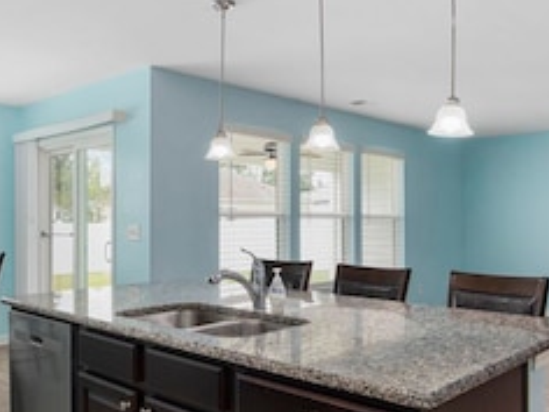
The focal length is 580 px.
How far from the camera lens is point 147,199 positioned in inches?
179

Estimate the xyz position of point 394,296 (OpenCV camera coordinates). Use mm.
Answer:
(656, 491, 3048)

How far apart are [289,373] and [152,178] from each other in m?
3.26

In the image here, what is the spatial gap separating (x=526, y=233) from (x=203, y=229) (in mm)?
4837

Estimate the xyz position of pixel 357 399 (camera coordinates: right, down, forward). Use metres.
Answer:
(0.21, 0.47, 1.38)

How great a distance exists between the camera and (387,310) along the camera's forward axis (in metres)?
2.41

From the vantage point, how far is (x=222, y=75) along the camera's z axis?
15.4 ft

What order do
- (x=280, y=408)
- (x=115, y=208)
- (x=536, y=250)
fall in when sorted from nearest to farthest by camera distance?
(x=280, y=408) → (x=115, y=208) → (x=536, y=250)

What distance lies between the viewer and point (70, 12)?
349 cm

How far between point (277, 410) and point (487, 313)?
114cm

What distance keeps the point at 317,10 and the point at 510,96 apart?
2971 mm

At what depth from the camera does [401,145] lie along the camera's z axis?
23.2ft

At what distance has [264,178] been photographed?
5.63 m

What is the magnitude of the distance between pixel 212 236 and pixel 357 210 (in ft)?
7.19

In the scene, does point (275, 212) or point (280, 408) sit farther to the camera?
point (275, 212)

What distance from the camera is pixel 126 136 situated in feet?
15.8

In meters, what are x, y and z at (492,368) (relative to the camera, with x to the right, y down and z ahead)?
(0.56, 0.42, 1.42)

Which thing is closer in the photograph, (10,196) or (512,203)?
(10,196)

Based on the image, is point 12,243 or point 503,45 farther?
point 12,243

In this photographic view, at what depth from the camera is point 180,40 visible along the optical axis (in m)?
3.96

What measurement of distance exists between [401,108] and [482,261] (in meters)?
3.03

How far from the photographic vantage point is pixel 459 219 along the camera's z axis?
813cm

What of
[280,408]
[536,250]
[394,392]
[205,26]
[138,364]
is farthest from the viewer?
[536,250]
